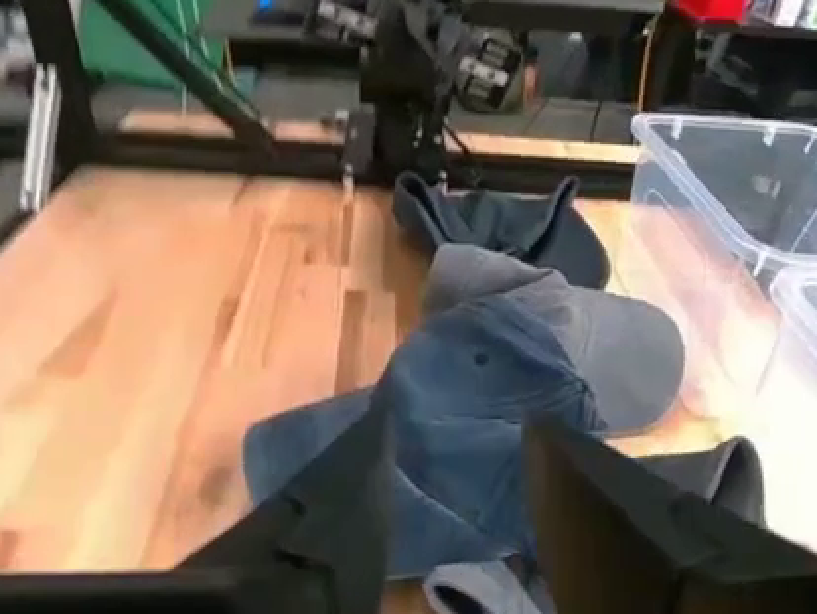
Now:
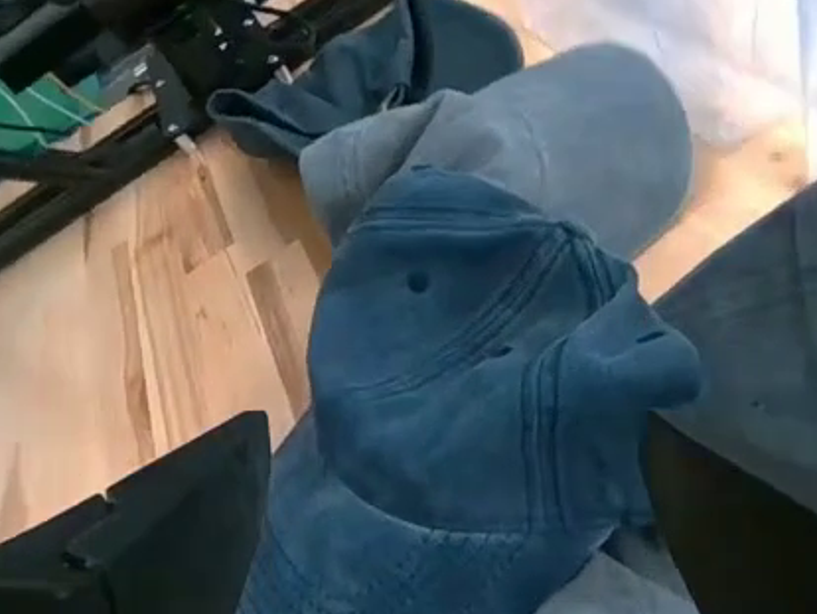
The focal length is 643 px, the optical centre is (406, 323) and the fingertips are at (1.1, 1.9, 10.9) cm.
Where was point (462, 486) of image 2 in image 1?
[452, 473]
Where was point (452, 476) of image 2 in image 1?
[450, 465]
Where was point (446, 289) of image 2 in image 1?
[495, 373]
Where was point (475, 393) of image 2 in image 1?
[491, 431]
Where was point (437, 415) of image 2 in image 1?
[460, 429]
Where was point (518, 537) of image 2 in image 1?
[462, 521]
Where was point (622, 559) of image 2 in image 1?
[510, 571]
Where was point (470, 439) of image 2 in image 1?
[473, 451]
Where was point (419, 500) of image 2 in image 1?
[425, 465]
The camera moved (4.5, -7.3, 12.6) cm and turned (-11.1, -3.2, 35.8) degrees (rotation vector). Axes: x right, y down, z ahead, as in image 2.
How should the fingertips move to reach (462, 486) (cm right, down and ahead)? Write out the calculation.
Same point in image 1: (452, 473)
Lens distortion: small
Corrected for the turn = (452, 473) rotated by (11.1, 3.2, -35.8) degrees = (526, 289)
Shift in y = 289 - 486 = -197 px
Pixels from centre = 289 - 323 = -34 px
Depth = (focal length × move down - pixels from centre × move ahead) / shift = (643 × (-7.3) - (-34) × 12.6) / (-197) = (-4693.9 - (-428.4)) / (-197) = -4265.5 / (-197) = 21.7 cm
Right of the camera = (x - centre x) × depth / focal length = (462 - 406) × 21.7 / 643 = 1.9 cm
Down from the camera = (y - centre y) × depth / focal length = (486 - 323) × 21.7 / 643 = 5.5 cm
Offset = (right, down, depth) - fingertips = (1.9, 5.5, 21.7) - (1.1, 1.9, 10.9) = (0.8, 3.6, 10.8) cm
Would the fingertips close on that exact spot? no
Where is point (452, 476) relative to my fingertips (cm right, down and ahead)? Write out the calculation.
Same point in image 1: (450, 465)
Lens distortion: small
Corrected for the turn = (450, 465) rotated by (11.1, 3.2, -35.8) degrees = (520, 284)
Shift in y = 284 - 476 = -192 px
Pixels from centre = 284 - 323 = -39 px
Depth = (focal length × move down - pixels from centre × move ahead) / shift = (643 × (-7.3) - (-39) × 12.6) / (-192) = (-4693.9 - (-491.4)) / (-192) = -4202.5 / (-192) = 21.9 cm
Right of the camera = (x - centre x) × depth / focal length = (452 - 406) × 21.9 / 643 = 1.6 cm
Down from the camera = (y - centre y) × depth / focal length = (476 - 323) × 21.9 / 643 = 5.2 cm
Offset = (right, down, depth) - fingertips = (1.6, 5.2, 21.9) - (1.1, 1.9, 10.9) = (0.5, 3.3, 11.0) cm
Would the fingertips close on that exact spot? no
